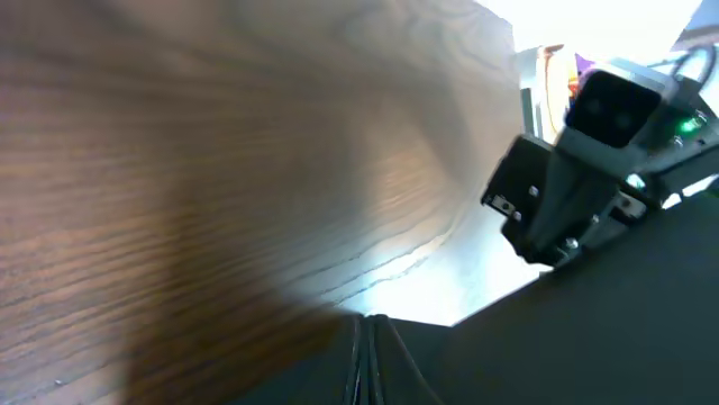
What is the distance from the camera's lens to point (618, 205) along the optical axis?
0.757ft

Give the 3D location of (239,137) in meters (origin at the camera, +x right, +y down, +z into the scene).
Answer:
(-0.079, -0.042, 0.236)

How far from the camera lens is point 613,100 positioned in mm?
210

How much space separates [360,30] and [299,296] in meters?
0.252

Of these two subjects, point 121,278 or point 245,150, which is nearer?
point 121,278

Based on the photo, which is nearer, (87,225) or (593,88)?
(87,225)

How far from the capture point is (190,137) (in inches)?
8.23

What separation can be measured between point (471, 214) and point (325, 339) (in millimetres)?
350

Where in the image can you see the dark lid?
[629, 336]

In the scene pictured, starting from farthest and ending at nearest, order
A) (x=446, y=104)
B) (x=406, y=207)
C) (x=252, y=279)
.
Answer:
1. (x=446, y=104)
2. (x=406, y=207)
3. (x=252, y=279)

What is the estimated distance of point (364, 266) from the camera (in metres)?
0.338

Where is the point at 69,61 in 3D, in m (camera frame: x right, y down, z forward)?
(-0.134, -0.065, 0.164)

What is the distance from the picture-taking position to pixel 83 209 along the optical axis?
0.166m

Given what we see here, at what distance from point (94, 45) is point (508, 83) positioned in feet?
2.537

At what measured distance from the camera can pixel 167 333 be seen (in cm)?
19.4

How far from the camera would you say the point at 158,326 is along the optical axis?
0.190 metres

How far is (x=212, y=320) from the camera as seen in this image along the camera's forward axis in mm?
215

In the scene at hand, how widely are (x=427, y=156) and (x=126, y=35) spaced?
1.100ft
